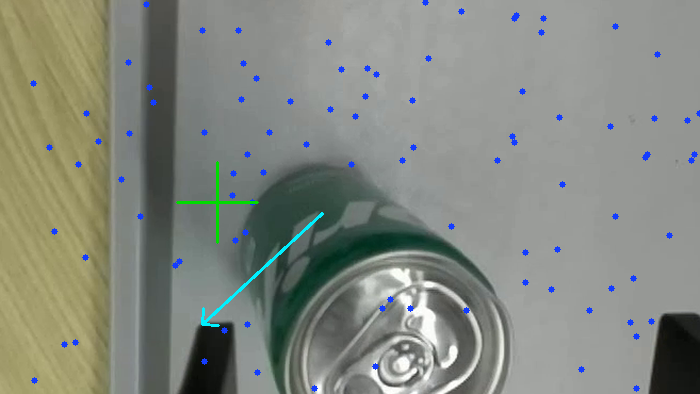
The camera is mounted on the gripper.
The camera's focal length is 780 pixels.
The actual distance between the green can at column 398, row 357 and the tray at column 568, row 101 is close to 0.152 metres.
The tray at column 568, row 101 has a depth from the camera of 0.291 metres.
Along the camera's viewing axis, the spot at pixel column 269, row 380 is 0.284 metres out.
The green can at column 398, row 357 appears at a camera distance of 0.173 metres.
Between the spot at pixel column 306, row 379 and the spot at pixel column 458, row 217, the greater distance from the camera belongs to the spot at pixel column 458, row 217.
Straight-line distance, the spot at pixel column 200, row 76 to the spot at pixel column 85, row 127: 0.042 metres.
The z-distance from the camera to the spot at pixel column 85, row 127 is 0.257 metres.
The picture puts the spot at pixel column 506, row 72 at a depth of 0.284 metres.
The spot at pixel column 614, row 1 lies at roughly 0.288 metres from the camera.
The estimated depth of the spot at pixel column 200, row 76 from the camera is 0.259 metres.
